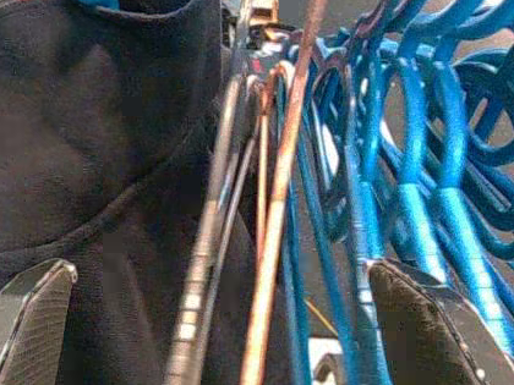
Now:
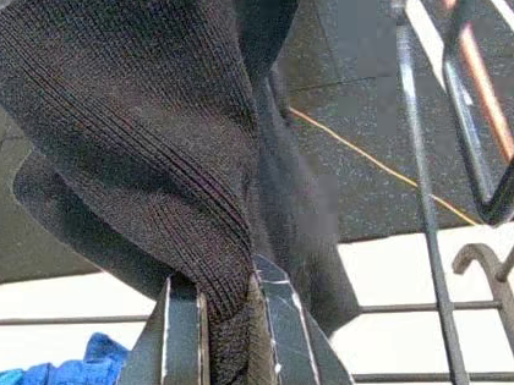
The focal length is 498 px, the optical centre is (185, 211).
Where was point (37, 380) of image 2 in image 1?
out of view
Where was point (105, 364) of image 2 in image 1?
out of view
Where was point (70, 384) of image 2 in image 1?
out of view
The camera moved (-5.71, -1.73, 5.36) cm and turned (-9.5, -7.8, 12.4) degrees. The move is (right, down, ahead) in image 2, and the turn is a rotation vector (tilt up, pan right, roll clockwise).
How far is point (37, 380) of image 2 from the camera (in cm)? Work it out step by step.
Same point in image 1: out of view, so can't triangulate
Depth ≈ 76.2 cm
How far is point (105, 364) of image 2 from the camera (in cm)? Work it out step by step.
Same point in image 1: out of view, so can't triangulate
Depth ≈ 78.2 cm
